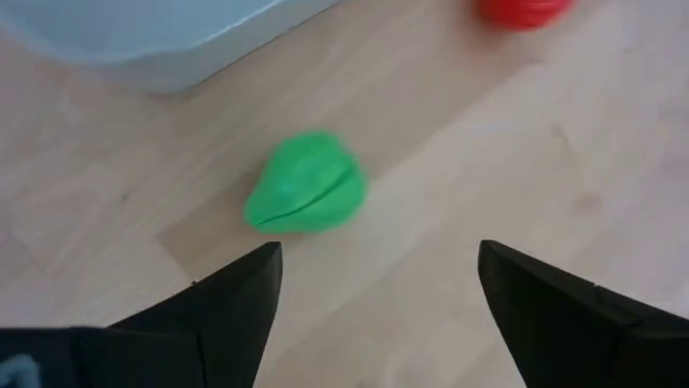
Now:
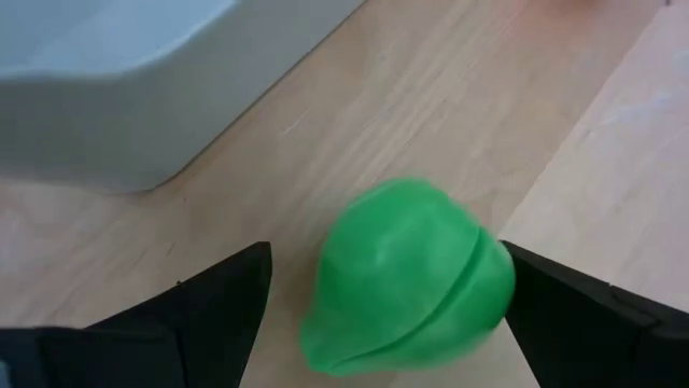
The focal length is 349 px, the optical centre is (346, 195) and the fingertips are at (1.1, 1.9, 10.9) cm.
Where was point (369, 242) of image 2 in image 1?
[294, 160]
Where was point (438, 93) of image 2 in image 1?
[365, 82]
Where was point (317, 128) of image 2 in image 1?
[284, 82]
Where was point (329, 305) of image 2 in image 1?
[266, 189]
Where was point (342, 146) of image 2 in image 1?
[297, 99]
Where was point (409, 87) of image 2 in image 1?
[349, 73]
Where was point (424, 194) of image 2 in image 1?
[330, 145]
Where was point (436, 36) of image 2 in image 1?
[375, 42]
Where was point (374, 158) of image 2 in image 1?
[315, 112]
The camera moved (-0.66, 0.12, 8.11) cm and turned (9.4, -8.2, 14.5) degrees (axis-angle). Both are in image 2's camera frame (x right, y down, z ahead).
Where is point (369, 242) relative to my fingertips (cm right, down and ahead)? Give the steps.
Same point in image 1: (294, 160)
Lens distortion: small
With the camera's turn undone = (294, 160) rotated by (-9.4, 8.2, -14.5) degrees = (344, 225)
Disparity in x = 344 - 369 = -25 px
Pixels from centre = 344 - 346 = -2 px
Depth = (focal length * move right - pixels from centre * move ahead) / disparity = (349 * (-0.66) - (-2) * 8.11) / (-25) = (-230.34 - (-16.22)) / (-25) = -214.12 / (-25) = 8.6 cm
Right of the camera = (x - centre x) * depth / focal length = (369 - 346) * 8.6 / 349 = 0.6 cm
Down from the camera = (y - centre y) * depth / focal length = (242 - 195) * 8.6 / 349 = 1.2 cm
From the fingertips = (right, down, depth) - fingertips = (0.6, 1.2, 8.6) - (1.1, 1.9, 10.9) = (-0.5, -0.7, -2.3) cm
Between the fingers? maybe
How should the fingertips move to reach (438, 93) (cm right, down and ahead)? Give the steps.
Same point in image 1: (365, 82)
Lens distortion: small
With the camera's turn undone = (365, 82) rotated by (-9.4, 8.2, -14.5) degrees = (392, 134)
Disparity in x = 392 - 438 = -46 px
Pixels from centre = 392 - 346 = 46 px
Depth = (focal length * move right - pixels from centre * move ahead) / disparity = (349 * (-0.66) - 46 * 8.11) / (-46) = (-230.34 - 373.06) / (-46) = -603.4 / (-46) = 13.1 cm
Right of the camera = (x - centre x) * depth / focal length = (438 - 346) * 13.1 / 349 = 3.5 cm
Down from the camera = (y - centre y) * depth / focal length = (93 - 195) * 13.1 / 349 = -3.8 cm
From the fingertips = (right, down, depth) - fingertips = (3.5, -3.8, 13.1) - (1.1, 1.9, 10.9) = (2.4, -5.7, 2.2) cm
Between the fingers? no
